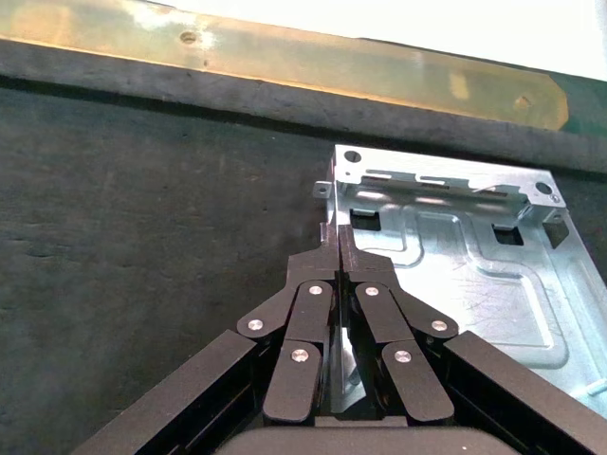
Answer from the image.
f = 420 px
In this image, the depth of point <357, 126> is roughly 22 cm.
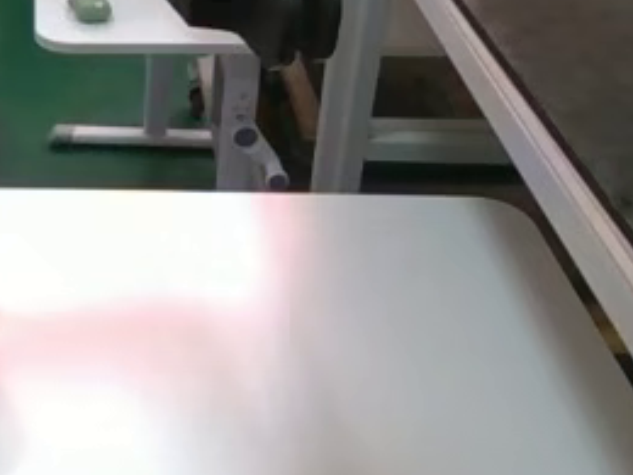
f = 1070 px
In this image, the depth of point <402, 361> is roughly 83 cm.
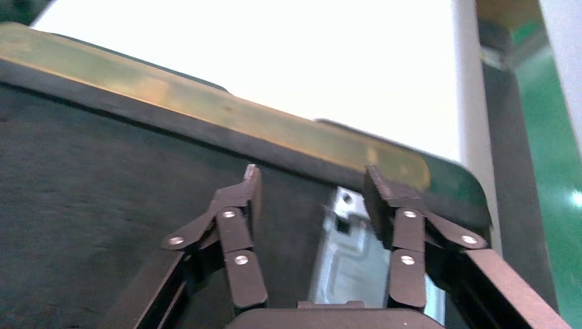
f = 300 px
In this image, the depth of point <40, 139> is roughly 24 cm.
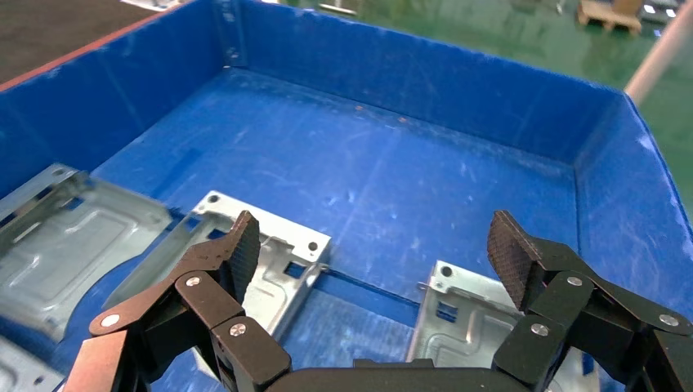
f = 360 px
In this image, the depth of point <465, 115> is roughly 43 cm.
